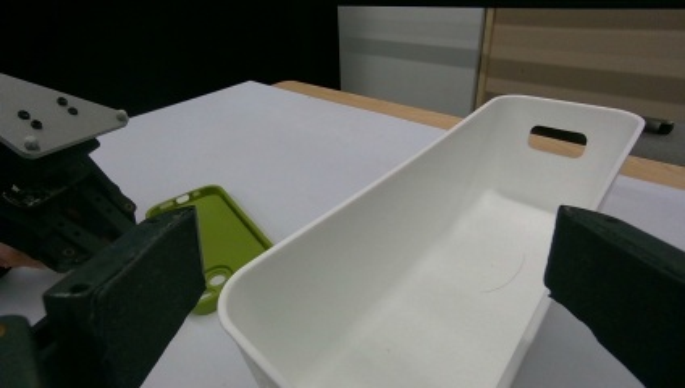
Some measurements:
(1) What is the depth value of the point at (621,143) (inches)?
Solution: Roughly 9.7 inches from the viewpoint.
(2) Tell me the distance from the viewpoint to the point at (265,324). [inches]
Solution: 6.2 inches.
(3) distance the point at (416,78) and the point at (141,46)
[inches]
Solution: Close to 45.0 inches.
